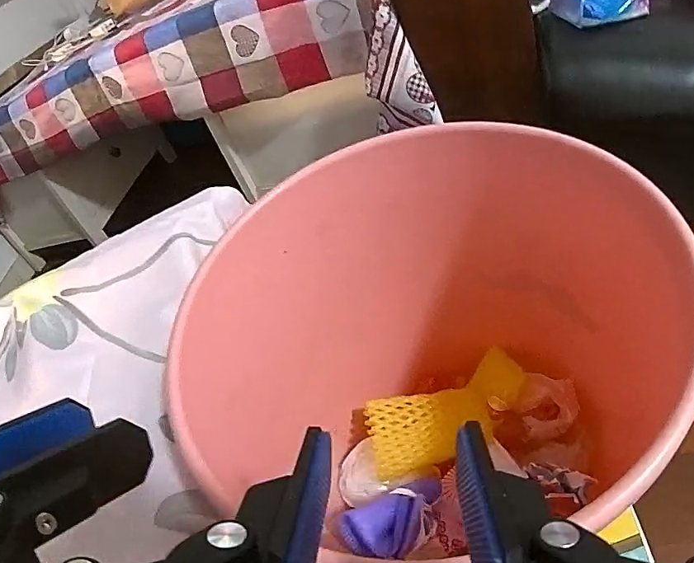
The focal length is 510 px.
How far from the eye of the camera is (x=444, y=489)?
0.297m

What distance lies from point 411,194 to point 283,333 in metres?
0.107

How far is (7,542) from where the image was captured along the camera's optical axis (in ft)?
0.238

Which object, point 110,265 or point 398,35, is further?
point 398,35

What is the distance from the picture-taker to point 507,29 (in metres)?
0.606

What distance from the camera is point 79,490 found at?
9.7 cm

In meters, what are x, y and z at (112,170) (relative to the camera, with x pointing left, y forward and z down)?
(0.667, 1.311, -0.319)

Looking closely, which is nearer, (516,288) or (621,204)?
(621,204)

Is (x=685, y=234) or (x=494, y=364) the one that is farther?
(x=494, y=364)

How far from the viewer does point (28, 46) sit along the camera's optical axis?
1.361 metres

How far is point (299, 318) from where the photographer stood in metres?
0.291

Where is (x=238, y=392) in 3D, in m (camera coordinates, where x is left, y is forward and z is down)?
(0.052, 0.235, 0.052)

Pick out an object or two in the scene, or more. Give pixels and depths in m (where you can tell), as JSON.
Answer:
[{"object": "yellow foam mesh sleeve", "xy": [418, 424]}, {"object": "round pink plastic trash bin", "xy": [554, 227], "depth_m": 0.261}, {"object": "white string", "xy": [427, 523]}]

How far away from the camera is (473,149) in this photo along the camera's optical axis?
26.0 centimetres

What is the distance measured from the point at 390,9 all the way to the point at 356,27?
3.39 inches

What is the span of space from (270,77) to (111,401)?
26.32 inches

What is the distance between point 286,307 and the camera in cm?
28.2

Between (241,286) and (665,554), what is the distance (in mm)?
580
